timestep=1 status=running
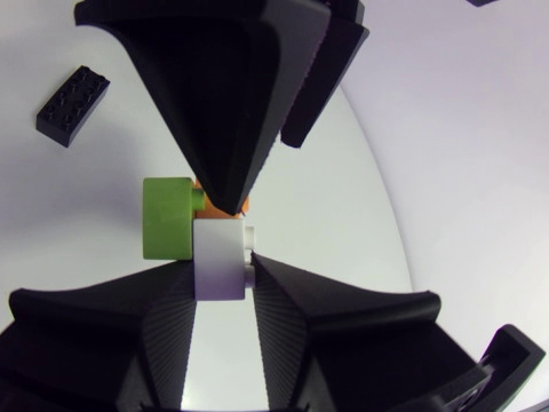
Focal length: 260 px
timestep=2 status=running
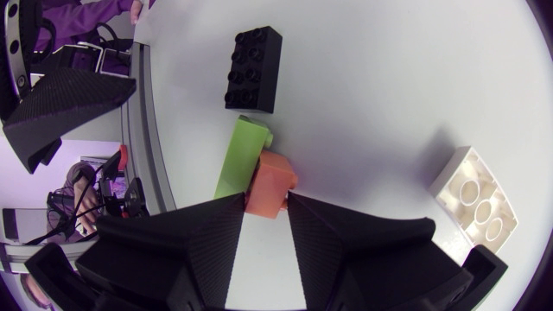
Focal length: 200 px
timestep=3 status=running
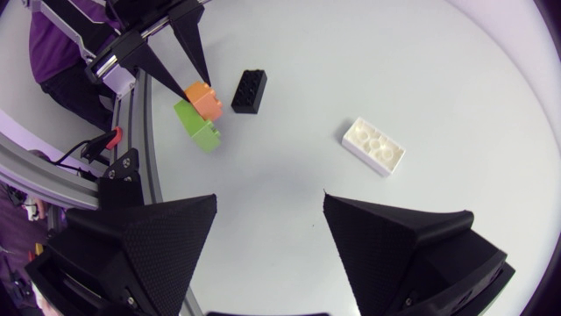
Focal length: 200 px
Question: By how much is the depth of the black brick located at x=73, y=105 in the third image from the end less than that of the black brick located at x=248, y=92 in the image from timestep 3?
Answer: 4.7 inches

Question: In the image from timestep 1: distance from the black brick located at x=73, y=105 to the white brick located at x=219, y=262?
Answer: 5.9 inches

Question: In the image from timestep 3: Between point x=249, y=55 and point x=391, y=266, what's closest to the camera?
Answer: Point x=391, y=266

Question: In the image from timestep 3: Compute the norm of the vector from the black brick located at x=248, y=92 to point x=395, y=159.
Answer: 7.5 inches

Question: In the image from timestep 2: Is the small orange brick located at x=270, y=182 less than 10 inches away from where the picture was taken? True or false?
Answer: True

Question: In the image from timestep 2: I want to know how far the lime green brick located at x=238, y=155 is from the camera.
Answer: 4.5 inches

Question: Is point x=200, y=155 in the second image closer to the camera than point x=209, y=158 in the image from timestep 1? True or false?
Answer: False

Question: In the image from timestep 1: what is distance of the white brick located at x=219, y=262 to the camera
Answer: 4.3 inches

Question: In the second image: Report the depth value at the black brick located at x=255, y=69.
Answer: 4.9 inches

